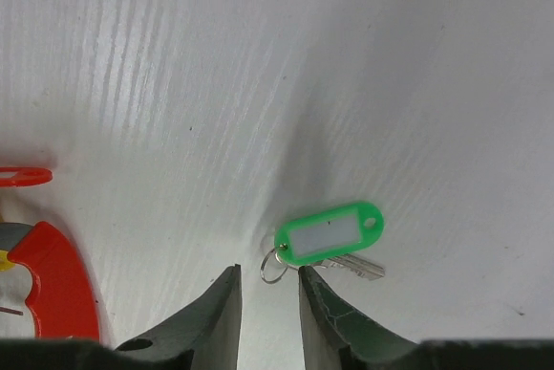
Prompt: To keep a tool well away from the green-tagged key at (x=344, y=229), on which side of the red handle at (x=59, y=301) should it wait, right or left in the image?
Response: left

Prompt: From the camera's viewpoint, on which side of the red handle at (x=59, y=301) is the green-tagged key at (x=344, y=229) not located: left or right?
Response: left

